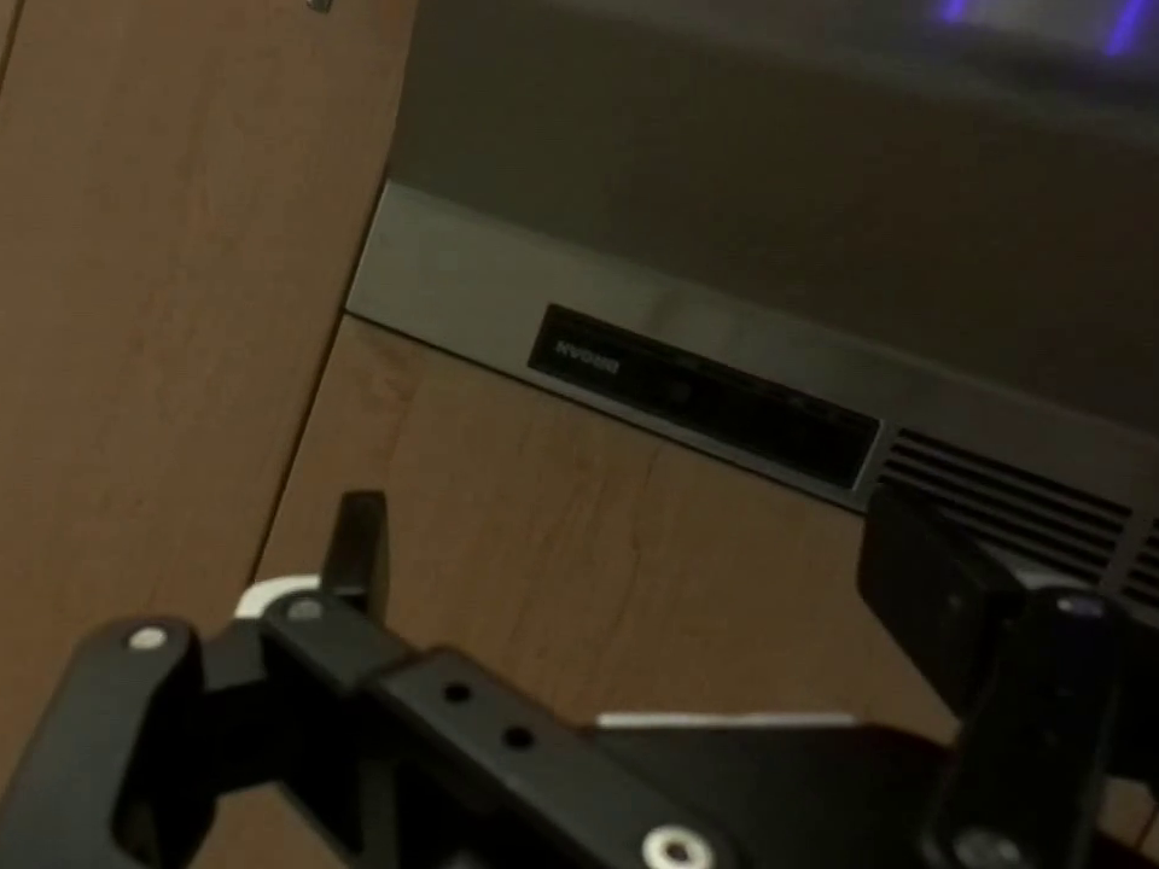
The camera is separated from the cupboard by 15.6 inches.
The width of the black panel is 1.2 inches.
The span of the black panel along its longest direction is 5.6 inches.
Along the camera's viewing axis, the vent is 12.9 inches out.
